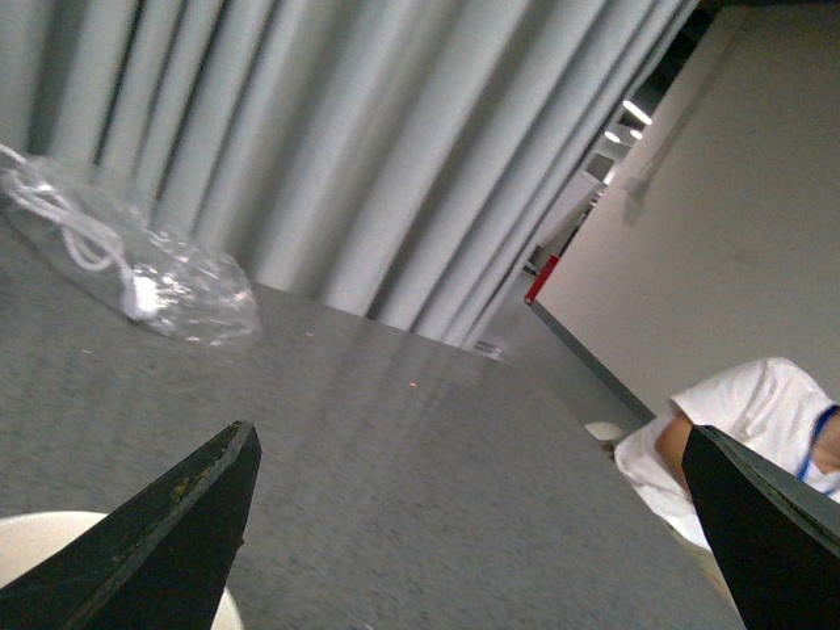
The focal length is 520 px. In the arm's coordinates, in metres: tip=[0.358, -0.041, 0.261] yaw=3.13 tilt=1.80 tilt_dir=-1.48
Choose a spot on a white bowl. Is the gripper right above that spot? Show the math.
White bowl: pixel (37, 541)
Spot straight below the gripper: below the picture
Gap right in the picture ≈ -0.104 m
Gap up in the picture ≈ 0.072 m
Picture right, in the arm's axes = (cos(yaw), sin(yaw)) = (cos(3.13), sin(3.13)) = (-1.000, 0.012)
Picture up, in the arm's axes = (-sin(yaw), cos(yaw)) = (-0.012, -1.000)
Move = gap right × picture right + gap up × picture up = -0.104 × (-1.000, 0.012) + 0.072 × (-0.012, -1.000) = (0.103, -0.073) m
Target = tip + move = (0.358, -0.041) + (0.103, -0.073) = (0.461, -0.114) m
Length of the move = √(0.103² + (-0.073)²) = 0.126 m
Lined up (within 0.02 m)? 0.126 ≥ 0.02, so no
